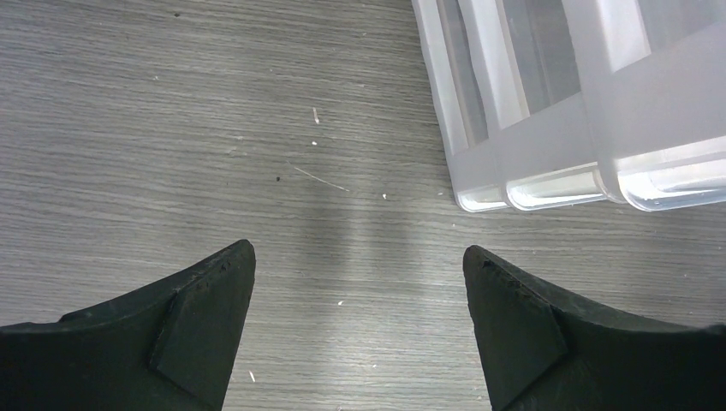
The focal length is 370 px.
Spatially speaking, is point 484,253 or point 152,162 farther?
point 152,162

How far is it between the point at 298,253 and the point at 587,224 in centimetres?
19.5

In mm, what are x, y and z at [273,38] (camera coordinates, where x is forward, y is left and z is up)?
(234, 57, 108)

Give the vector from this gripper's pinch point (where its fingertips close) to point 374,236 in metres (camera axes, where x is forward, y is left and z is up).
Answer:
(0.086, -0.010, 0.000)

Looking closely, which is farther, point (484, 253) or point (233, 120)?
point (233, 120)

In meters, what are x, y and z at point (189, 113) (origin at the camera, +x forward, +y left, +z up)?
(0.227, 0.107, 0.058)

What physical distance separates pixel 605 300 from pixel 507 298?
7.67 inches

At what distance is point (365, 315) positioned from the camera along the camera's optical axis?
233 millimetres

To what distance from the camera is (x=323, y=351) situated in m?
0.230

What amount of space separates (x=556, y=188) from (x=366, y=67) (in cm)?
14.7

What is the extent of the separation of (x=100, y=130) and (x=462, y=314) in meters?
0.252

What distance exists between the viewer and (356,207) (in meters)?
0.235

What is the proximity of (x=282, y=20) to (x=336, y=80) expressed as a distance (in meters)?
0.050

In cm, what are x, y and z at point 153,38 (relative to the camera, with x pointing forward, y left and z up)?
(22.6, 12.9, 10.5)

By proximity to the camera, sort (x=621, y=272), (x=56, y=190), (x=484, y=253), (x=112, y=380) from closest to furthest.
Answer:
(x=112, y=380)
(x=484, y=253)
(x=56, y=190)
(x=621, y=272)

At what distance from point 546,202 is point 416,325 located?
118 mm

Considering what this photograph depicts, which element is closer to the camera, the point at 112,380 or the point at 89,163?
the point at 112,380

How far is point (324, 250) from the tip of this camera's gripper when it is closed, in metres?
0.086

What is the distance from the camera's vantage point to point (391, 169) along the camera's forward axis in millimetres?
238

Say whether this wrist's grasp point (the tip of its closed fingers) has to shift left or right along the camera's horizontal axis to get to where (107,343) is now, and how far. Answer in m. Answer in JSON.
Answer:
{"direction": "left", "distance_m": 0.042}

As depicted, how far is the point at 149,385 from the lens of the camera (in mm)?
76

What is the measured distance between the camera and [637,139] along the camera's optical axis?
9.7 cm

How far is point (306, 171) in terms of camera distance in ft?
0.763

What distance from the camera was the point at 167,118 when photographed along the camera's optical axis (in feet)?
0.740

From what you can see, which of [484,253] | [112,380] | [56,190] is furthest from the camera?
[56,190]

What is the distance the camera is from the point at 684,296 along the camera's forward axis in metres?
0.254

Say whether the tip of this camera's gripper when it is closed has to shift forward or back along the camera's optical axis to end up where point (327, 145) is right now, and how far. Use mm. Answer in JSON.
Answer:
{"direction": "forward", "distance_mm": 85}
